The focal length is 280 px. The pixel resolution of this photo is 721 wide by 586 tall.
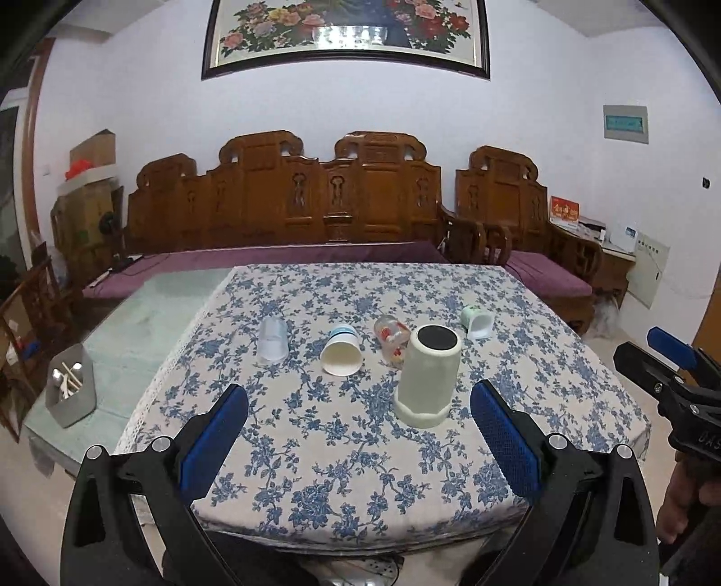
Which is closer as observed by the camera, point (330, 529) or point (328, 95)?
point (330, 529)

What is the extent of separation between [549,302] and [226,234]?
1808 mm

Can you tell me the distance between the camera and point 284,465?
0.312m

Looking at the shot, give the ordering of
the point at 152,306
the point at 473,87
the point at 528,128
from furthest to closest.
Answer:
the point at 528,128 > the point at 473,87 > the point at 152,306

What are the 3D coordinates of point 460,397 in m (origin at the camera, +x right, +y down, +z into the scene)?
(0.168, 0.152, 0.423)

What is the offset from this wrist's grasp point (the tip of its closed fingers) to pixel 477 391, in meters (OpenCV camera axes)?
(0.050, 0.001, -0.025)

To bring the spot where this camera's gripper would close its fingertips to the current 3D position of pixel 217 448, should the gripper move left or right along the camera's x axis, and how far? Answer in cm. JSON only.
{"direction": "left", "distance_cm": 5.1}

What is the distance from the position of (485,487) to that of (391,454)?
0.139 m

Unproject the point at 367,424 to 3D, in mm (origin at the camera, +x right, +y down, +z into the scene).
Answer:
(12, 173, 380)

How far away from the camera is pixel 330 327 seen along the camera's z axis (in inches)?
23.51

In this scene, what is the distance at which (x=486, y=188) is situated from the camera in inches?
58.08

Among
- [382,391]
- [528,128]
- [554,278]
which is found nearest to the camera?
[382,391]

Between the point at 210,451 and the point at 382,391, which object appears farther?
the point at 382,391

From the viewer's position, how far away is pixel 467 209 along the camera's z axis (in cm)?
152.5

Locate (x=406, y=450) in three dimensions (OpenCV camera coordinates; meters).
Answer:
(0.064, 0.198, 0.340)

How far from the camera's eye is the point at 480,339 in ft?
1.853

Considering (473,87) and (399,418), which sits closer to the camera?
(399,418)

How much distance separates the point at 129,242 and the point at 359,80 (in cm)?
188.4

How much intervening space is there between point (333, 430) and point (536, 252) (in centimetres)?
179.6

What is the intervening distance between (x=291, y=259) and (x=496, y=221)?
4.122 feet

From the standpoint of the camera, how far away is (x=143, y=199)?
137.1 cm

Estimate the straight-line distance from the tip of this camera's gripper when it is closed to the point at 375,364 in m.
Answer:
0.378

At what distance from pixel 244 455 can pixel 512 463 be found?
35.7 cm

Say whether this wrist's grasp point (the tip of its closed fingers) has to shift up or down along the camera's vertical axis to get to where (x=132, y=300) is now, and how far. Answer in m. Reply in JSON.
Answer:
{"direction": "up", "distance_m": 0.053}

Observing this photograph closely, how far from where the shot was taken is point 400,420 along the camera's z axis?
385mm

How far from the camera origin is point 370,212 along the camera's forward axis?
150.6cm

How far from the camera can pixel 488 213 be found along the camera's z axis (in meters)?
1.525
